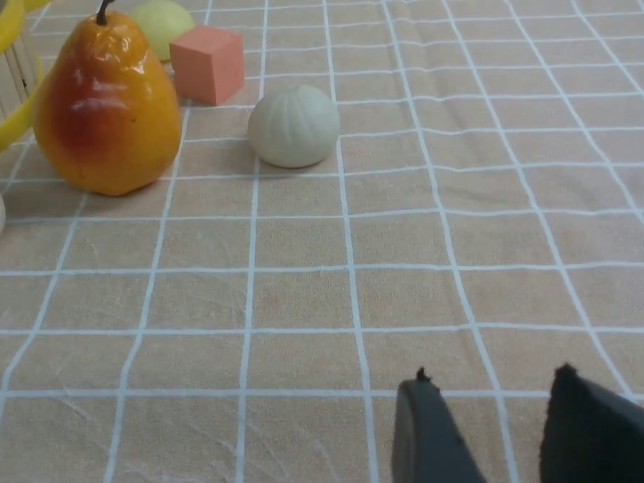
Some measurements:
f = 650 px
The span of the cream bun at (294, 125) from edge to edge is 0.050 metres.
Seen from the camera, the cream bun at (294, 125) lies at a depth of 0.345 metres.
